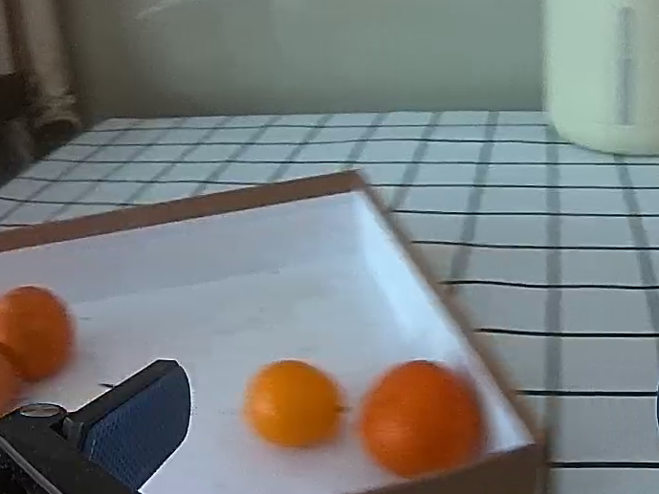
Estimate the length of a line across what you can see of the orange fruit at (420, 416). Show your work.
Real span: about 3.8 cm
Edge pixels: (359, 430), (479, 404)
Apparent span = sqrt((479 - 359)^2 + (430 - 404)^2) = 123 px
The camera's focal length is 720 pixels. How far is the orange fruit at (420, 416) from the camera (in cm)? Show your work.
Distance = focal length * real span / apparent span = 720 * 3.8 / 123 = 22.2 cm
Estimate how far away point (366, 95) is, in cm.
63.8
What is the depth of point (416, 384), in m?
0.218
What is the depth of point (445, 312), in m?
0.249
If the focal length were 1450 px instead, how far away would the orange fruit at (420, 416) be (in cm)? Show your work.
Distance = focal length * real span / apparent span = 1450 * 3.8 / 123 = 44.8 cm
